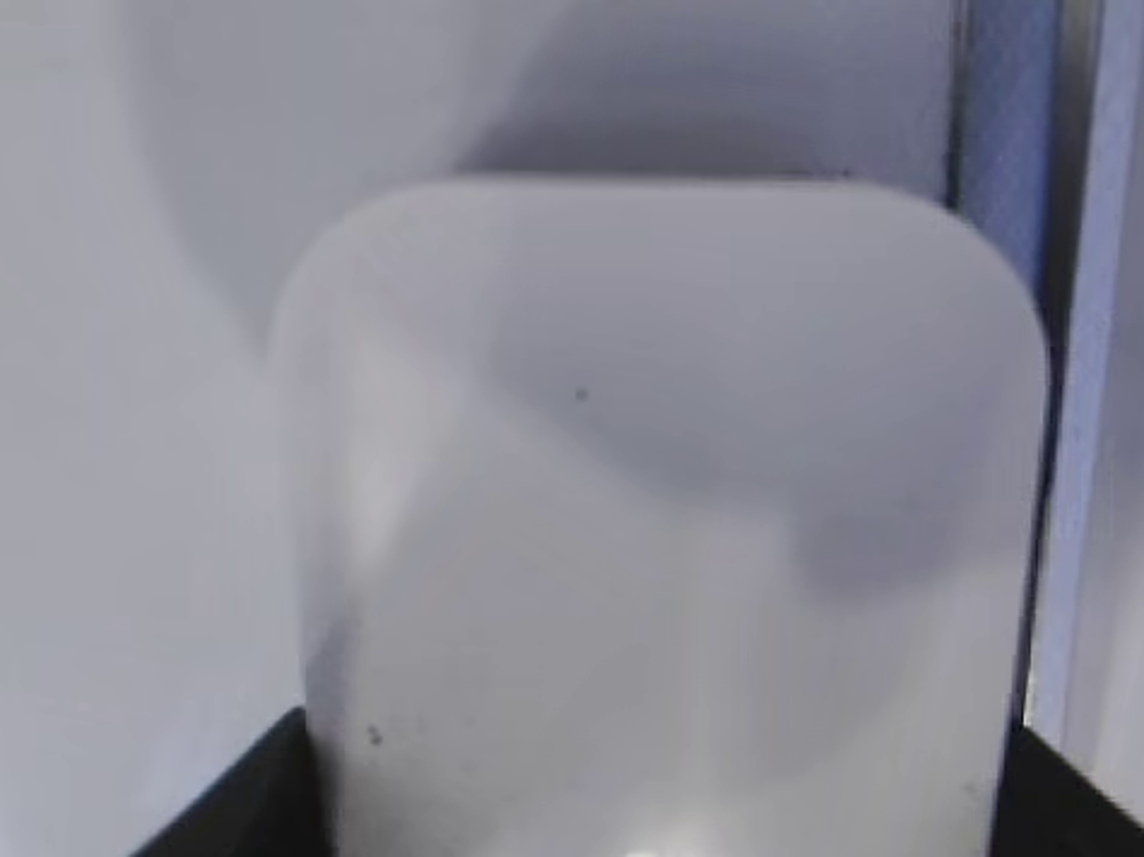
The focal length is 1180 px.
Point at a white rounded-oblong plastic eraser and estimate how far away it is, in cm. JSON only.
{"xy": [663, 627], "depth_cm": 10.1}
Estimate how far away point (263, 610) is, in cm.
14.9
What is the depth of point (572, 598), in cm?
10.0
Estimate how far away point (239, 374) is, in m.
0.135
